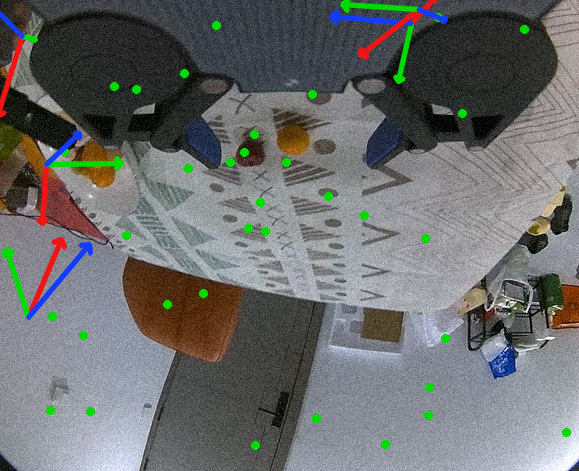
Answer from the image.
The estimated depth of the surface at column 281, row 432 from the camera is 122 cm.
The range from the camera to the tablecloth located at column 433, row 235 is 26 cm.
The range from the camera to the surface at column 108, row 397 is 93 cm.
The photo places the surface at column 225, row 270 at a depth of 46 cm.
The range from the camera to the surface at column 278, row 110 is 20 cm.
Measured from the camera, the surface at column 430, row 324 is 129 cm away.
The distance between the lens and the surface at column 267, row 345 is 156 cm.
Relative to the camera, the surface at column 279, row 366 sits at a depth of 147 cm.
